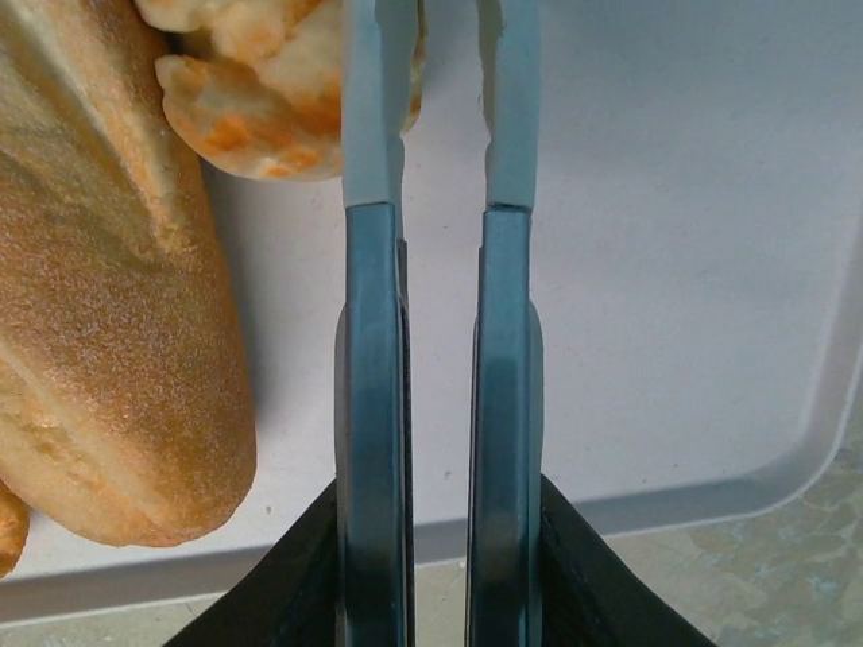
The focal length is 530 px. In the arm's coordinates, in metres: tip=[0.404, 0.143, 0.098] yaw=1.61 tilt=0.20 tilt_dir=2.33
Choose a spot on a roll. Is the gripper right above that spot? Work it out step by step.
Roll: pixel (256, 115)
Where the gripper would land: (439, 500)
Error right in the image ≈ -0.030 m
Error up in the image ≈ 0.066 m
Image right, in the arm's axes = (cos(yaw), sin(yaw)) = (cos(1.61), sin(1.61)) = (-0.039, 0.999)
Image up, in the arm's axes = (-sin(yaw), cos(yaw)) = (-0.999, -0.039)
Move = error right * image right + error up * image up = -0.030 * (-0.039, 0.999) + 0.066 * (-0.999, -0.039) = (-0.065, -0.033) m
Target = tip + move = (0.404, 0.143) + (-0.065, -0.033) = (0.339, 0.110) m
Length of the move = sqrt((-0.065)^2 + (-0.033)^2) = 0.073 m
Lined up (within 0.02 m)? 0.073 >= 0.02, so no
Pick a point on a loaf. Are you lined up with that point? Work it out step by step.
Loaf: pixel (108, 297)
Where the gripper would land: (439, 500)
Error right in the image ≈ -0.066 m
Error up in the image ≈ 0.031 m
Image right, in the arm's axes = (cos(yaw), sin(yaw)) = (cos(1.61), sin(1.61)) = (-0.039, 0.999)
Image up, in the arm's axes = (-sin(yaw), cos(yaw)) = (-0.999, -0.039)
Move = error right * image right + error up * image up = -0.066 * (-0.039, 0.999) + 0.031 * (-0.999, -0.039) = (-0.028, -0.067) m
Target = tip + move = (0.404, 0.143) + (-0.028, -0.067) = (0.376, 0.076) m
Length of the move = sqrt((-0.028)^2 + (-0.067)^2) = 0.073 m
Lined up (within 0.02 m)? 0.073 >= 0.02, so no
